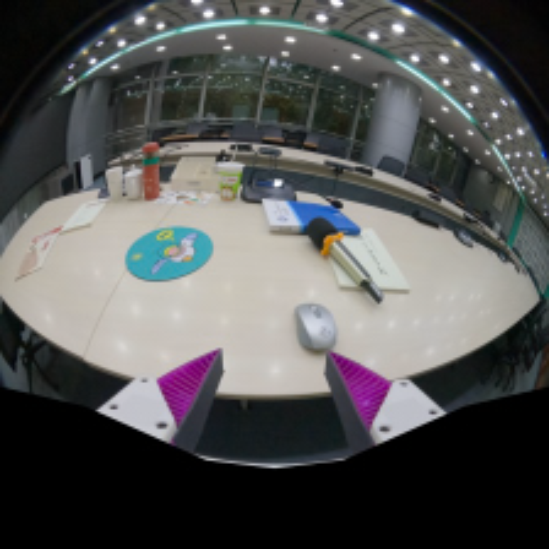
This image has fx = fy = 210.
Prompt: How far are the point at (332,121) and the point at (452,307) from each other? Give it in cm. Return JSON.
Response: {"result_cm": 581.8}

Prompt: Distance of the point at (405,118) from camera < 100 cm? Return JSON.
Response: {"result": false}

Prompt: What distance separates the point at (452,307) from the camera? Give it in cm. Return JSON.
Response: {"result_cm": 45.9}

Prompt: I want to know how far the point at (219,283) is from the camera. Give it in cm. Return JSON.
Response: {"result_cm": 41.1}

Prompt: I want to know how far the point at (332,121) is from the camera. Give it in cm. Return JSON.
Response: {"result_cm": 444.2}

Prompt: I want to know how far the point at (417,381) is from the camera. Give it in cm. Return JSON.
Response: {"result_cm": 118.3}

